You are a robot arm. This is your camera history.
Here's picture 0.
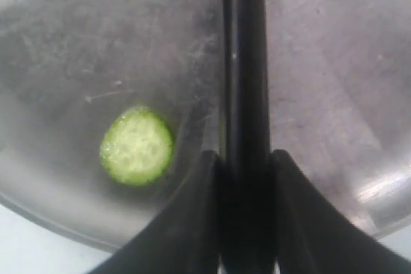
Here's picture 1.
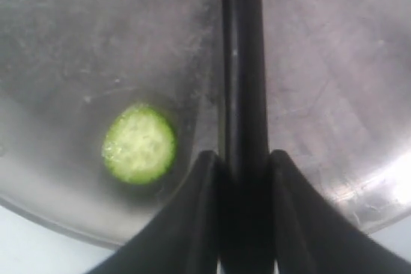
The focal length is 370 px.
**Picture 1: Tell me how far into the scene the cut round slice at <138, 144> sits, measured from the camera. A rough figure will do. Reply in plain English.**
The camera sees the cut round slice at <138, 144> at a depth of 0.13 metres.

